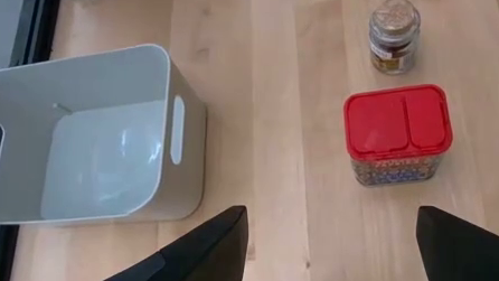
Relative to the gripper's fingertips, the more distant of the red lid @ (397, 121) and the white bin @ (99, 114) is the white bin.
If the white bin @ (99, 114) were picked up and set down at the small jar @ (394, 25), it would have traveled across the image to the right.
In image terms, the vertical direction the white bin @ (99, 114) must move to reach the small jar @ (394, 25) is up.
